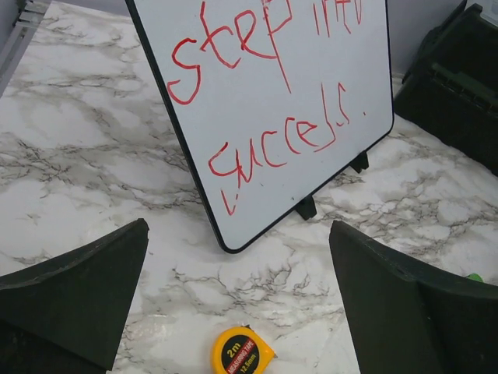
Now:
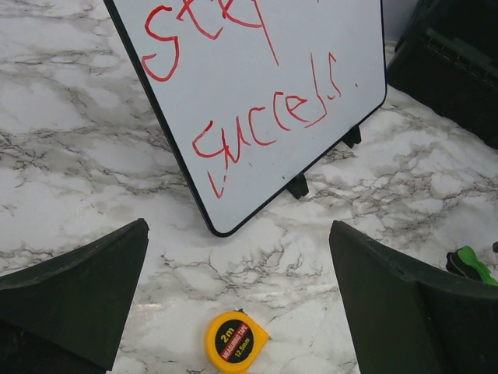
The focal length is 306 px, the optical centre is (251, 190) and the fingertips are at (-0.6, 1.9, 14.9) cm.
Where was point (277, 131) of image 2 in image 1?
[288, 154]
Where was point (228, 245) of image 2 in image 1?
[237, 261]
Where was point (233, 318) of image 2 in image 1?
[239, 333]
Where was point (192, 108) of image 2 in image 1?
[210, 130]
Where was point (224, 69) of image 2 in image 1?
[240, 95]
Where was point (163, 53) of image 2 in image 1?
[186, 79]
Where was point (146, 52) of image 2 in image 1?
[171, 78]
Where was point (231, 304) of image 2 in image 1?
[238, 320]
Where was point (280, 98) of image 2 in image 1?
[291, 123]
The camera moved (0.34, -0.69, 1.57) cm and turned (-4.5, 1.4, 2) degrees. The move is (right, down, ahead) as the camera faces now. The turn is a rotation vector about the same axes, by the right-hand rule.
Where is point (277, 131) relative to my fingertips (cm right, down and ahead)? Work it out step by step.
Match in image 1: (288, 154)
Lens distortion: small
Without the rotation = (288, 154) rotated by (4.5, -1.4, -2) degrees = (279, 128)
Shift in y = 128 - 131 = -3 px, too small to triangulate
Estimated depth ≈ 37.2 cm
Right of the camera = (x - centre x) · depth / focal length = (277 - 251) · 37.2 / 306 = 3.2 cm
Down from the camera = (y - centre y) · depth / focal length = (131 - 190) · 37.2 / 306 = -7.2 cm
From the fingertips = (right, down, depth) - fingertips = (3.2, -7.2, 37.2) - (-0.6, 1.9, 14.9) = (3.8, -9.1, 22.3) cm
Between the fingers? no
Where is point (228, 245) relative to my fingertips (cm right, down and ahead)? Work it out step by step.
Match in image 1: (237, 261)
Lens distortion: small
Without the rotation = (237, 261) rotated by (4.5, -1.4, -2) degrees = (232, 237)
Shift in y = 237 - 245 = -8 px, too small to triangulate
Estimated depth ≈ 36.9 cm
Right of the camera = (x - centre x) · depth / focal length = (228 - 251) · 36.9 / 306 = -2.8 cm
Down from the camera = (y - centre y) · depth / focal length = (245 - 190) · 36.9 / 306 = 6.6 cm
From the fingertips = (right, down, depth) - fingertips = (-2.8, 6.6, 36.9) - (-0.6, 1.9, 14.9) = (-2.2, 4.7, 22.0) cm
Between the fingers? no
